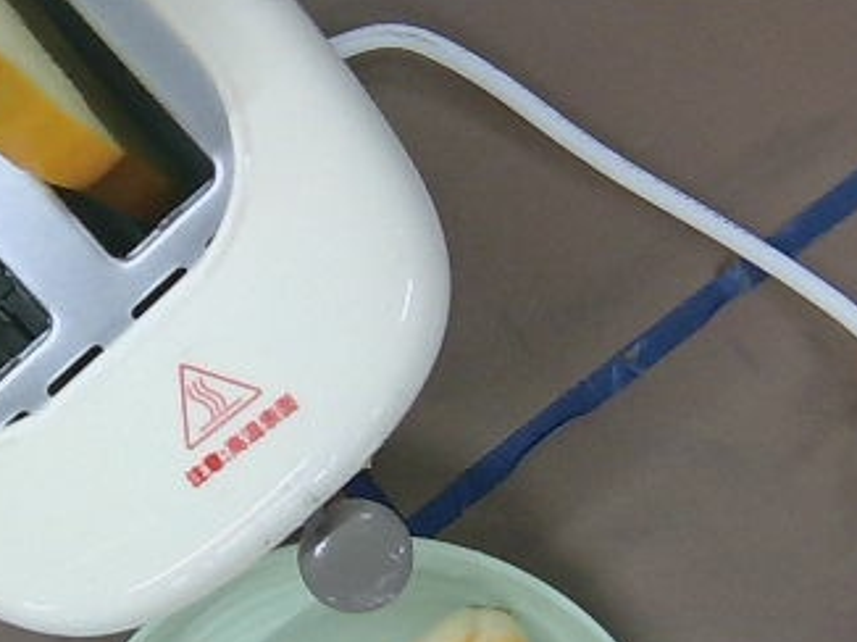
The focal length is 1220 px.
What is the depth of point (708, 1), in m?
0.365
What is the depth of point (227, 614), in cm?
38.5
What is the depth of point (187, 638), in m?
0.386
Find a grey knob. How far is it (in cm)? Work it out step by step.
Pixel: (356, 556)
Edges: (306, 588), (403, 524)
Span in pixels = √((403 − 306)² + (588 − 524)²) = 116 px
Physical span ≈ 2.4 cm
Depth = focal length × physical span / span in pixels = 1220 × 2.4 / 116 = 25.2 cm
